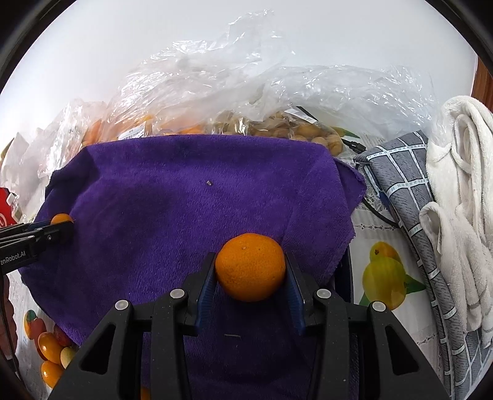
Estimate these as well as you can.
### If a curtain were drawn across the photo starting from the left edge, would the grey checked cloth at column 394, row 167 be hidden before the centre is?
no

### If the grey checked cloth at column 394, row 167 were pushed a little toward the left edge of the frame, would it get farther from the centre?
no

